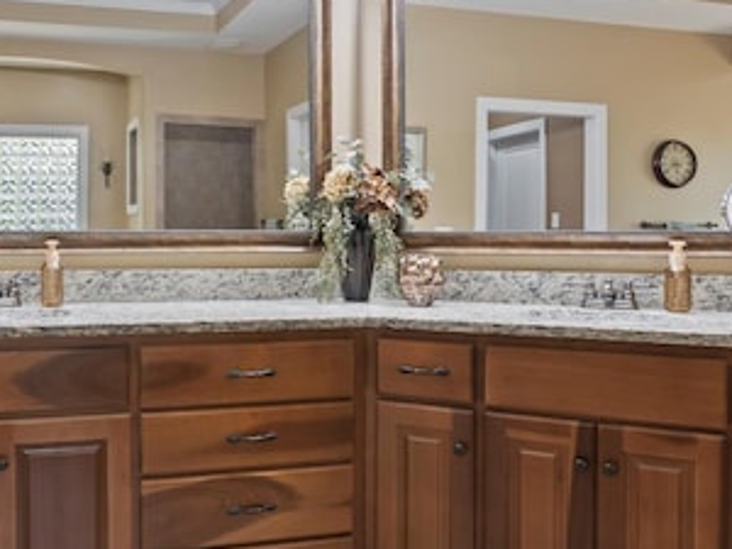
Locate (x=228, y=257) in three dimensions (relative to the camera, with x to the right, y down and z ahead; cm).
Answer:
(-49, -6, 283)

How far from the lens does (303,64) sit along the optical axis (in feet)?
9.63

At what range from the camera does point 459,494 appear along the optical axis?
236cm

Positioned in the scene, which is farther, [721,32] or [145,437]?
[721,32]

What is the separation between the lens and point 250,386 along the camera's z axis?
7.51 ft

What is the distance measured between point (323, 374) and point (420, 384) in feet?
0.90

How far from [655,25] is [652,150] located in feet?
1.30

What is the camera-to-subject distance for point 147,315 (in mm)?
2246

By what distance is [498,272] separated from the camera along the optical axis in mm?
2842

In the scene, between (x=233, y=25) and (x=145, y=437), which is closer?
(x=145, y=437)

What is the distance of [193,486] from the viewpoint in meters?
2.24

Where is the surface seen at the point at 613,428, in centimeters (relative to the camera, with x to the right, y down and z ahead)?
(61, 38, 222)

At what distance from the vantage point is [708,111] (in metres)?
2.65

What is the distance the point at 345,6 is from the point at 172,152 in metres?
0.85

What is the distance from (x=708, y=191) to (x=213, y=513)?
173 centimetres

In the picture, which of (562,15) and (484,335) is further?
(562,15)

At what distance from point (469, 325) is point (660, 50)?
113 cm

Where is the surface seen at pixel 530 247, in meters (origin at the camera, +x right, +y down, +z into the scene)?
(0.52, -0.09, 2.83)

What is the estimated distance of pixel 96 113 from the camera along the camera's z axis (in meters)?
2.60

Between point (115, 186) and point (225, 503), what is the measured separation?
3.57ft

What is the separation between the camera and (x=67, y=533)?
210cm
